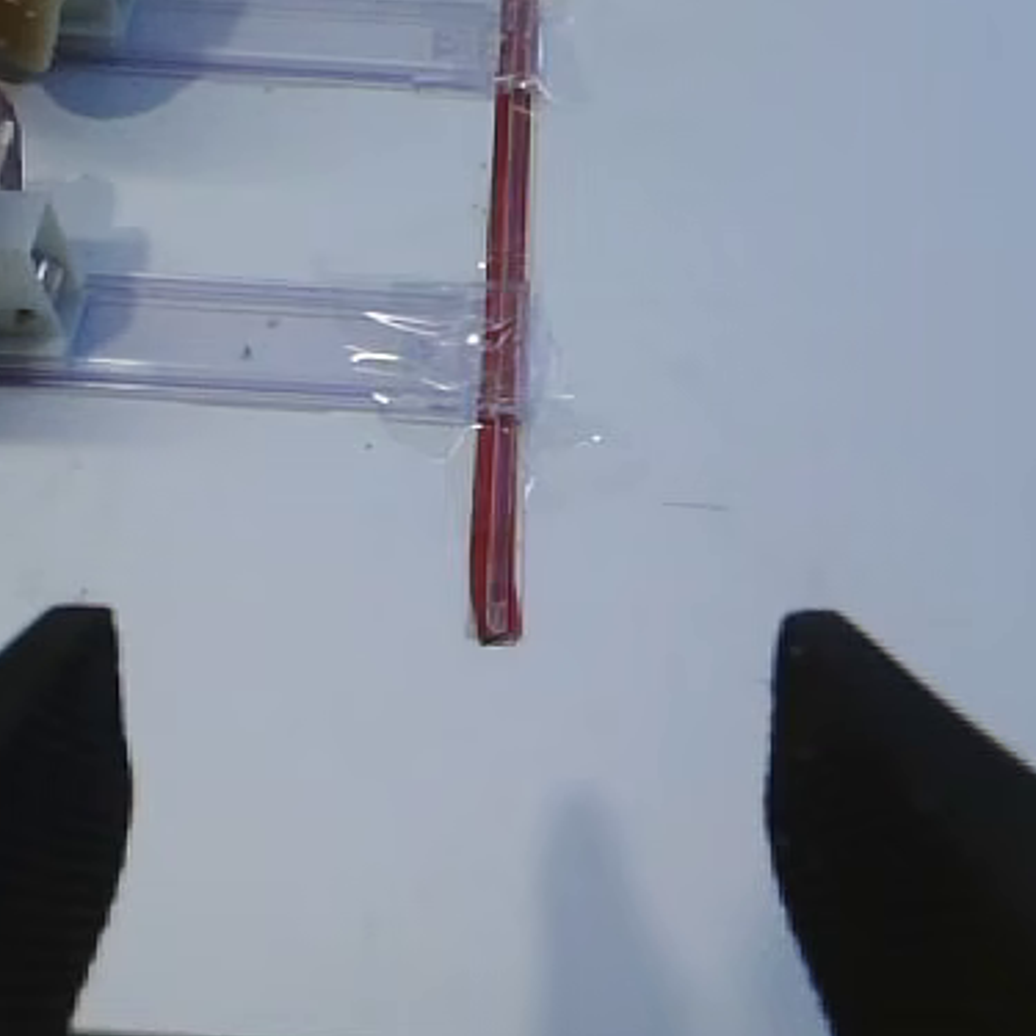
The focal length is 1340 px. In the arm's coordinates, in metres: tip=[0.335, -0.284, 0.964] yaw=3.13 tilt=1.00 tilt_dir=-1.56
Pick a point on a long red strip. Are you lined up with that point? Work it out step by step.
Long red strip: pixel (493, 559)
Spot straight below the gripper: (460, 1029)
Offset right in the picture ≈ 0.007 m
Offset up in the picture ≈ 0.097 m
Picture right, in the arm's axes = (cos(yaw), sin(yaw)) = (cos(3.13), sin(3.13)) = (-1.000, 0.012)
Picture up, in the arm's axes = (-sin(yaw), cos(yaw)) = (-0.012, -1.000)
Move = offset right × picture right + offset up × picture up = 0.007 × (-1.000, 0.012) + 0.097 × (-0.012, -1.000) = (-0.008, -0.097) m
Target = tip + move = (0.335, -0.284) + (-0.008, -0.097) = (0.327, -0.381) m
Distance to move = √((-0.008)² + (-0.097)²) = 0.097 m
Lined up (within 0.02 m)? 0.097 ≥ 0.02, so no
